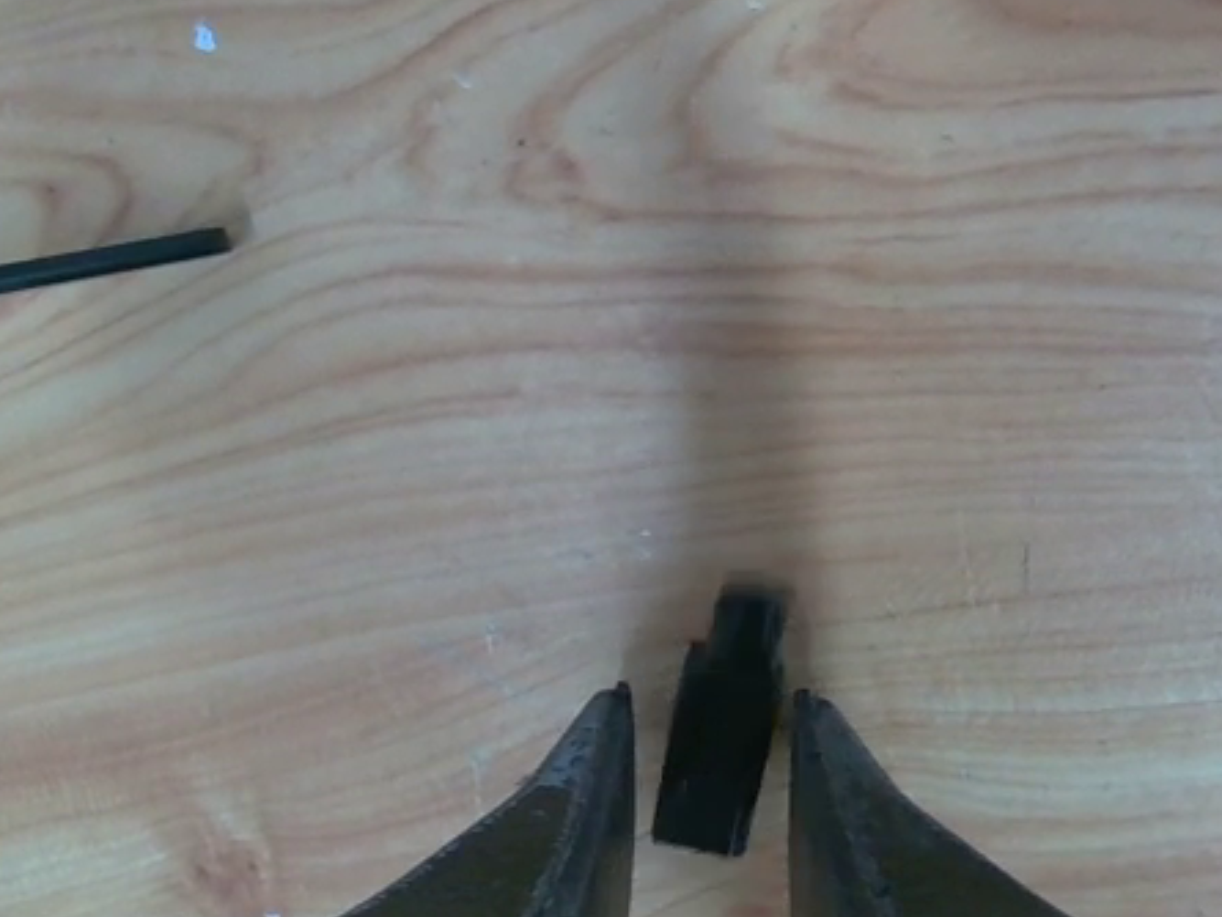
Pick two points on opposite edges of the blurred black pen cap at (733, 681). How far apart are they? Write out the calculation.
Real span ≈ 3.5 cm
Edges: (695, 849), (757, 582)
Span in pixels = √((757 − 695)² + (849 − 582)²) = 274 px
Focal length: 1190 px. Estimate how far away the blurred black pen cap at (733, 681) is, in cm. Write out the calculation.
Depth = focal length × real span / span in pixels = 1190 × 3.5 / 274 = 15.2 cm
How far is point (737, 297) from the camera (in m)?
0.14
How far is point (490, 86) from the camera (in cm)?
13.6
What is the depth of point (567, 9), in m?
0.13
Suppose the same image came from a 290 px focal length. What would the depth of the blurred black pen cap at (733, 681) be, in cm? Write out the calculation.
Depth = focal length × real span / span in pixels = 290 × 3.5 / 274 = 3.7 cm
